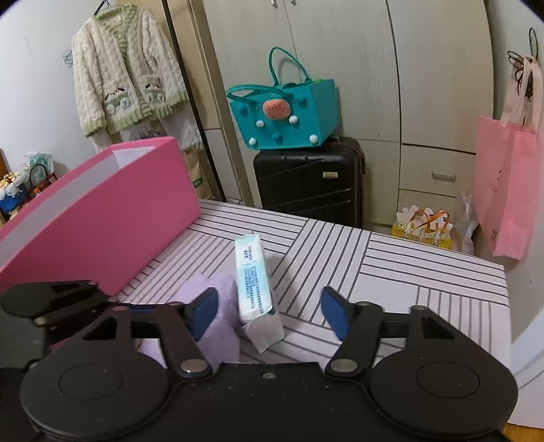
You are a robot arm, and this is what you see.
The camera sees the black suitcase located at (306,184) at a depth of 77.9 centimeters.
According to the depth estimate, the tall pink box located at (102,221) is 20.1 centimeters from the camera.
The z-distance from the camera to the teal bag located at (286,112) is 67.8 centimeters.
